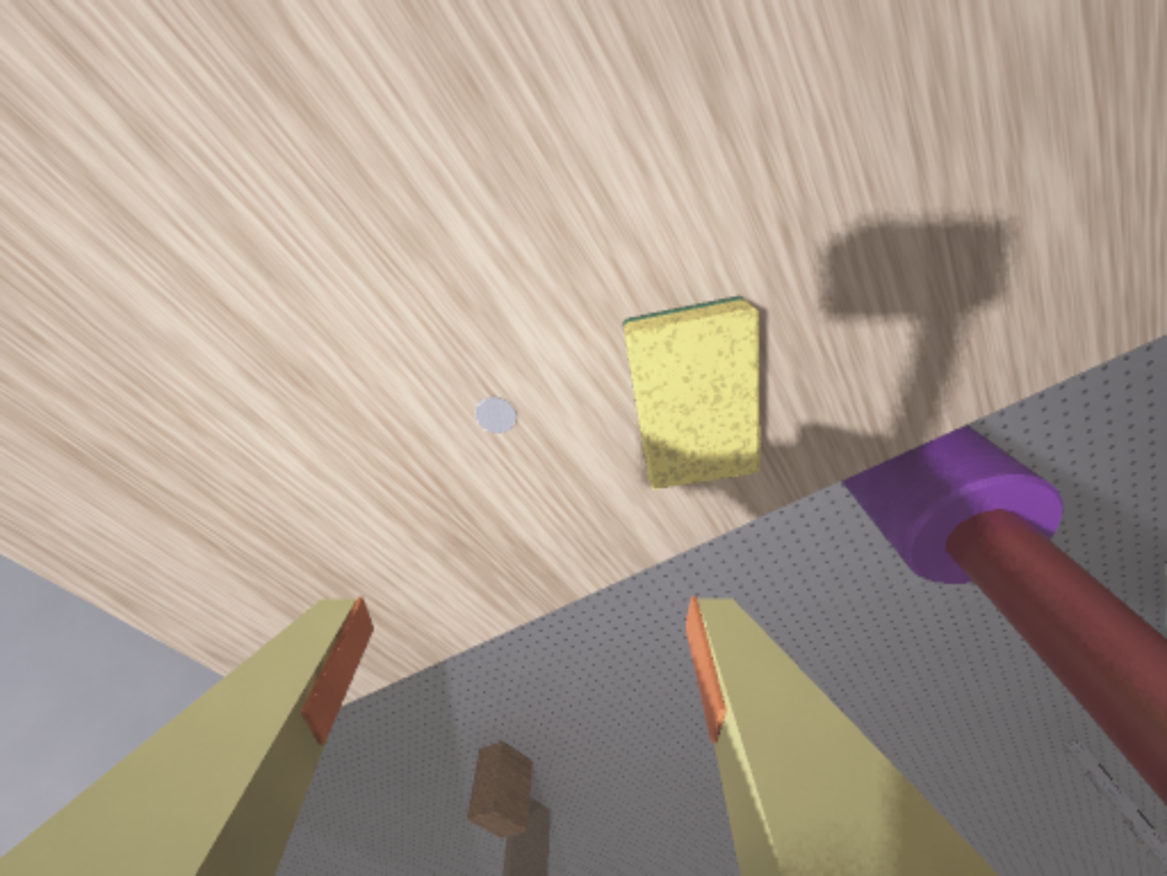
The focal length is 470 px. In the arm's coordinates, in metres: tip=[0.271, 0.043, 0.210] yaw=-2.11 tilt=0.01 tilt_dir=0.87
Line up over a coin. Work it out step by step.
Coin: pixel (495, 414)
Spot straight below the gripper: (562, 332)
Error right in the image ≈ -0.038 m
Error up in the image ≈ -0.046 m
Image right, in the arm's axes = (cos(yaw), sin(yaw)) = (cos(-2.11), sin(-2.11)) = (-0.513, -0.858)
Image up, in the arm's axes = (-sin(yaw), cos(yaw)) = (0.858, -0.513)
Move = error right · image right + error up · image up = -0.038 · (-0.513, -0.858) + (-0.046) · (0.858, -0.513) = (-0.020, 0.056) m
New position = tip + move = (0.271, 0.043) + (-0.020, 0.056) = (0.251, 0.099) m
Length of the move = √((-0.020)² + 0.056²) = 0.059 m
Lined up before moving (within 0.02 m)? 0.059 ≥ 0.02, so no
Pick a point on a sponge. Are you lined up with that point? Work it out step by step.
Sponge: pixel (696, 391)
Spot straight below the gripper: (562, 332)
Error right in the image ≈ 0.066 m
Error up in the image ≈ -0.021 m
Image right, in the arm's axes = (cos(yaw), sin(yaw)) = (cos(-2.11), sin(-2.11)) = (-0.513, -0.858)
Image up, in the arm's axes = (-sin(yaw), cos(yaw)) = (0.858, -0.513)
Move = error right · image right + error up · image up = 0.066 · (-0.513, -0.858) + (-0.021) · (0.858, -0.513) = (-0.052, -0.046) m
New position = tip + move = (0.271, 0.043) + (-0.052, -0.046) = (0.219, -0.003) m
Length of the move = √((-0.052)² + (-0.046)²) = 0.069 m
Lined up (within 0.02 m)? 0.069 ≥ 0.02, so no
